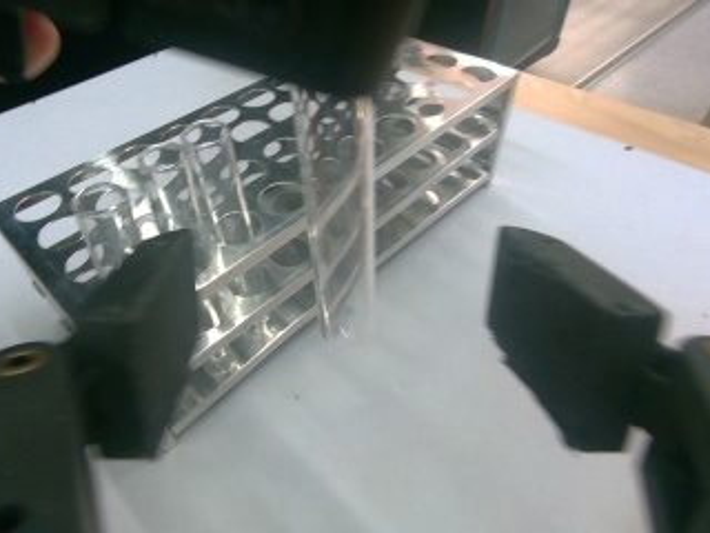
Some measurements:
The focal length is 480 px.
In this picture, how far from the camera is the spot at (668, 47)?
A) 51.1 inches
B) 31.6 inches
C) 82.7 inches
C) 82.7 inches
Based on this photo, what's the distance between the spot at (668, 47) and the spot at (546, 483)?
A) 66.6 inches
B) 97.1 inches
B) 97.1 inches
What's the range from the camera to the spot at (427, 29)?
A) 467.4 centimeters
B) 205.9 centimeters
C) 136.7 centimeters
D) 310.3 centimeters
C) 136.7 centimeters
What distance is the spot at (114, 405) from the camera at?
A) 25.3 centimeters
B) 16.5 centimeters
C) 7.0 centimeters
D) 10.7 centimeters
C) 7.0 centimeters
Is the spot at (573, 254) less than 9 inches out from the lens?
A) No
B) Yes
B) Yes
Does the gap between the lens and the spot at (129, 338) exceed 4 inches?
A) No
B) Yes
A) No
